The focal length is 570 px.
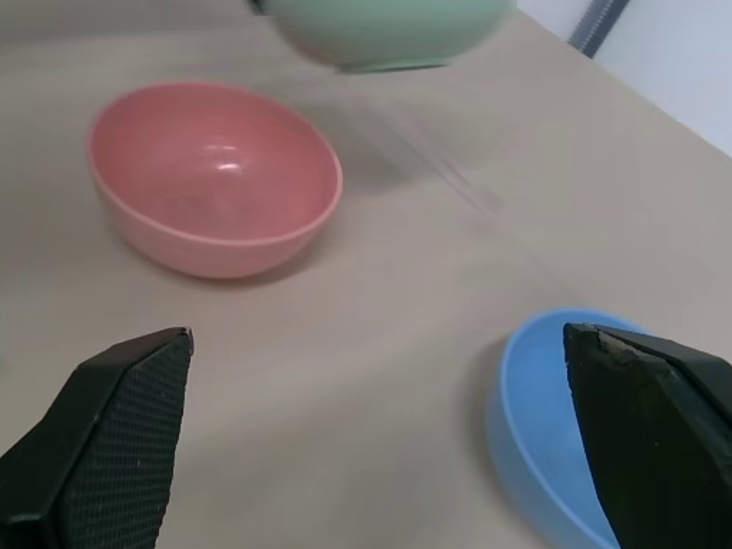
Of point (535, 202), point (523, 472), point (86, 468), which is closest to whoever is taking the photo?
point (86, 468)

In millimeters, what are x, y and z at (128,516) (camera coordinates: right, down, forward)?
(-30, 31, 69)

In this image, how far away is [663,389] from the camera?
73 millimetres

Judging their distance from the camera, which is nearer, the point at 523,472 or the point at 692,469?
the point at 692,469

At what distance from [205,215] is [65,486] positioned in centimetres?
27.5

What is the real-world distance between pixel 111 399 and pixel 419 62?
0.776 ft

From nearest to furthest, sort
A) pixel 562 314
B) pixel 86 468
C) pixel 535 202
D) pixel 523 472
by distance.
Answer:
pixel 86 468 < pixel 523 472 < pixel 562 314 < pixel 535 202

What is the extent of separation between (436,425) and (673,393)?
8.65 inches

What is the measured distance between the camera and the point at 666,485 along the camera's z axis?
0.235 feet

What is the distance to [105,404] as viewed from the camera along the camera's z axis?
2.60 inches

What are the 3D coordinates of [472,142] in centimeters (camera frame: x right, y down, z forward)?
(8.6, -10.8, 47.1)

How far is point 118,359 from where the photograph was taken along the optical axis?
76 mm

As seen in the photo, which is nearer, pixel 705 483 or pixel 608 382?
pixel 705 483

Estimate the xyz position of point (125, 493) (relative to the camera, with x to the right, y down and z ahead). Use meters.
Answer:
(-0.030, 0.028, 0.068)

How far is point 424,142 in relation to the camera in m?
0.446

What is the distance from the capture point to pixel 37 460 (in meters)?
0.059

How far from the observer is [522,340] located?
0.281 metres

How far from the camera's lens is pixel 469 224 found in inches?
15.83

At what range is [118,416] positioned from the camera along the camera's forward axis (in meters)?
0.068

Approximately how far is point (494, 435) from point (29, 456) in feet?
0.721

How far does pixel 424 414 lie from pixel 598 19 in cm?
77.6

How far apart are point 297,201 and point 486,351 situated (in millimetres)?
141

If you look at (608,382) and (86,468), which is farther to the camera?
(608,382)
